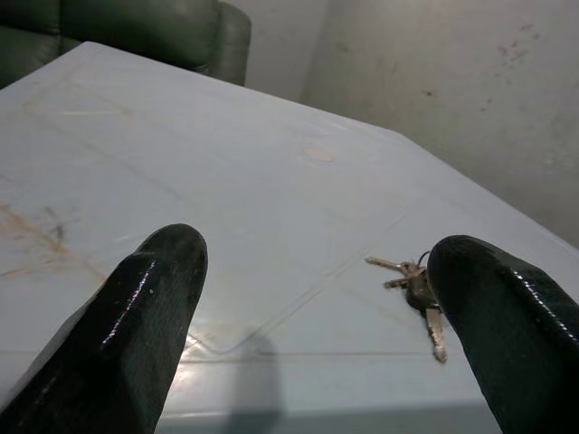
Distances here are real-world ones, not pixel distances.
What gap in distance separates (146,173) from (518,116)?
33.88 inches

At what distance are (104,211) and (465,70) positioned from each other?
3.248ft

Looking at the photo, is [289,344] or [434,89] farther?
[434,89]

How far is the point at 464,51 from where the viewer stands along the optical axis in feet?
3.174

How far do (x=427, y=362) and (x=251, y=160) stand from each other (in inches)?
11.80

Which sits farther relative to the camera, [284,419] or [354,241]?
[354,241]

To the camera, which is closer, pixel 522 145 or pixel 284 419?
pixel 284 419

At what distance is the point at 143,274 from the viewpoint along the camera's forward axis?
0.070m

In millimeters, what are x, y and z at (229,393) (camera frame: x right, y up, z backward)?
(-30, -83, -164)

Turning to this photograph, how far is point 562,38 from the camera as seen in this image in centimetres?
80.4

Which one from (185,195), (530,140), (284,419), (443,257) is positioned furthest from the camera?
(530,140)

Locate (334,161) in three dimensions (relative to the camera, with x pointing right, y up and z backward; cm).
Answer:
(6.1, 7.8, -55.7)

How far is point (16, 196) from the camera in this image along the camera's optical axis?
235 millimetres

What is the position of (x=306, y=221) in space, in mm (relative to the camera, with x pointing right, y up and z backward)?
(11, -8, -344)

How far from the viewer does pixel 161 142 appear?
39.8 centimetres

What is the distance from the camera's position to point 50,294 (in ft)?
0.584

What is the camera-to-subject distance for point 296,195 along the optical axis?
0.392 metres

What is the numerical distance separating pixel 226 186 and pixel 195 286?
10.61 inches

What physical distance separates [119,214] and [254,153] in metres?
0.239

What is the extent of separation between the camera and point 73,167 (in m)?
0.290

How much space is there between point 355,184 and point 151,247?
424 mm

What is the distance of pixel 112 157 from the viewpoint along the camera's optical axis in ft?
1.080

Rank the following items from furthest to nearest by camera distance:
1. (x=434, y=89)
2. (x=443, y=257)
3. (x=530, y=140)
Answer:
(x=434, y=89)
(x=530, y=140)
(x=443, y=257)
